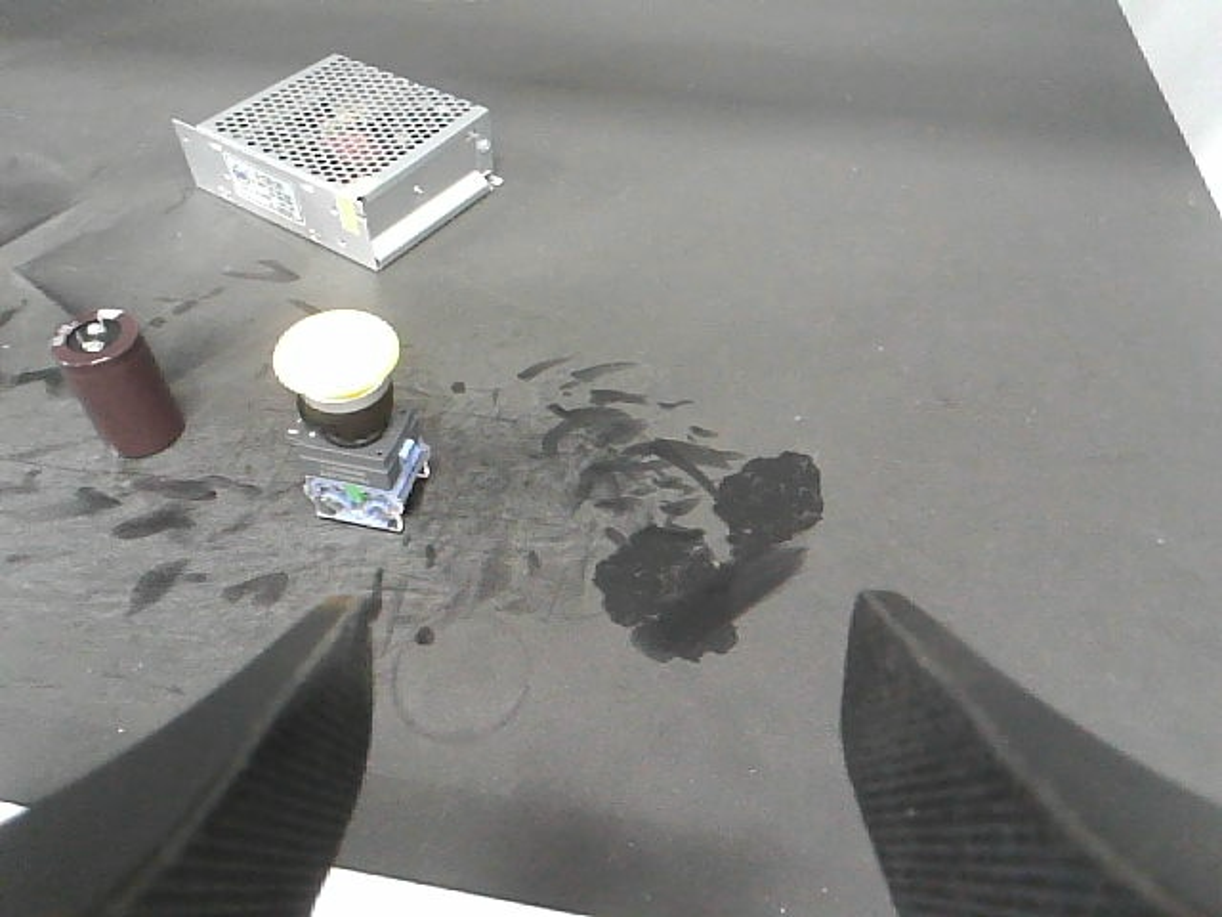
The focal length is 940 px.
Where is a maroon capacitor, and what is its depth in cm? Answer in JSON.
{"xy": [104, 354], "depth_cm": 33.4}
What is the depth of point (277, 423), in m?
0.381
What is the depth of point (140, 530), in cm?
34.4
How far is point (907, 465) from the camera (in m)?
0.369
